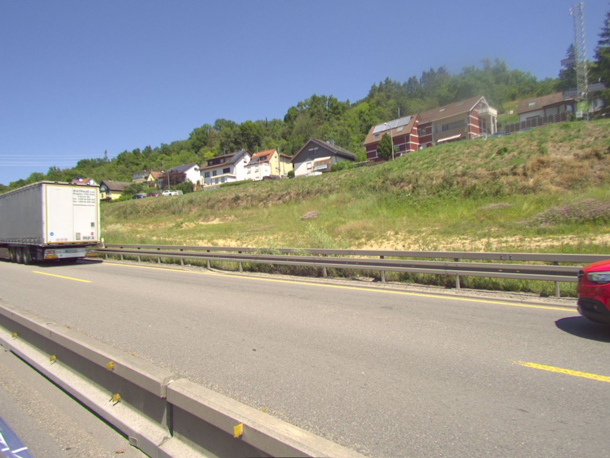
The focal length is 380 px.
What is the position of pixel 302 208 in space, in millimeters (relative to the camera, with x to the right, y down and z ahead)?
(-333, -2351, 45452)

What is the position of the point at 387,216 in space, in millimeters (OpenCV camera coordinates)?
(6026, -922, 28206)

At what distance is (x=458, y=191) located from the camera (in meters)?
28.2

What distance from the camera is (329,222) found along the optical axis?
3114 centimetres

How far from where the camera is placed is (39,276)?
1424cm

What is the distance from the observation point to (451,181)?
97.0 ft

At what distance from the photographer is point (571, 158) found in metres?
27.1

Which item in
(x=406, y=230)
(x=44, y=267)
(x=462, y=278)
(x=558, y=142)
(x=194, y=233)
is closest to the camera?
(x=462, y=278)

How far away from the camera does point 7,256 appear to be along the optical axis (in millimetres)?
21164

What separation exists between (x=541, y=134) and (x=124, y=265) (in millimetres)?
32189

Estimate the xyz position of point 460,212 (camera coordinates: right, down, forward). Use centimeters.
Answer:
(959, -102, 2390)

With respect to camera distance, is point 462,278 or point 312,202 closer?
point 462,278

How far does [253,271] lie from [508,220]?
1333 centimetres

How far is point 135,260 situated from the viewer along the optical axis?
65.4 feet

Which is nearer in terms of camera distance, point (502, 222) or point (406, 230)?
point (502, 222)

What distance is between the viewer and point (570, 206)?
17.1m

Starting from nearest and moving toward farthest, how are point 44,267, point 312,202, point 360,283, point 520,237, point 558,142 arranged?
point 360,283 < point 520,237 < point 44,267 < point 558,142 < point 312,202

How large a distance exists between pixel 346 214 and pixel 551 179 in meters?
14.7

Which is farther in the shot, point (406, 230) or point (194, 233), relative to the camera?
point (194, 233)

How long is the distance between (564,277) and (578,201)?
11.7 metres

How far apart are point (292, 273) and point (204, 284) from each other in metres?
2.93

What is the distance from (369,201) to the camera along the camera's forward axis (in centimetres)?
3489

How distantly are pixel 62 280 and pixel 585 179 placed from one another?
29.8m
